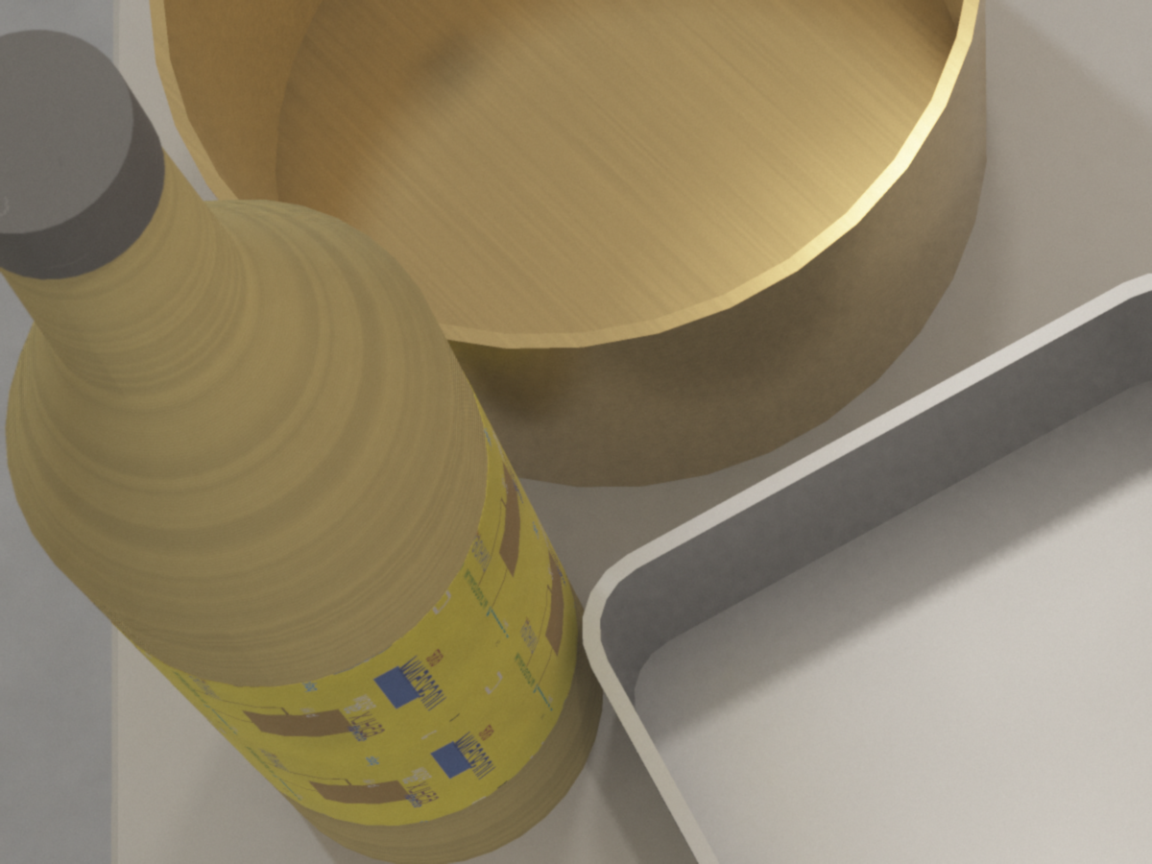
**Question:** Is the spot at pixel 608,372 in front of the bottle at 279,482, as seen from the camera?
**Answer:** nope

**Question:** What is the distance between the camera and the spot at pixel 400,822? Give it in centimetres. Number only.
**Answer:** 69.7

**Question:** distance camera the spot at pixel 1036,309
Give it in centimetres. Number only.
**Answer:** 75.8

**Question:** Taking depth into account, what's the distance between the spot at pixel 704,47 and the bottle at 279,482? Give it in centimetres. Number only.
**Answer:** 27.2

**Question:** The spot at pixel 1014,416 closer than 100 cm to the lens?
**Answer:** yep

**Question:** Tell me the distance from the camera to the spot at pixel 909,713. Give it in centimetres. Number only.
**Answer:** 72.9

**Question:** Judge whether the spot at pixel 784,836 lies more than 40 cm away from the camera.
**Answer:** yep

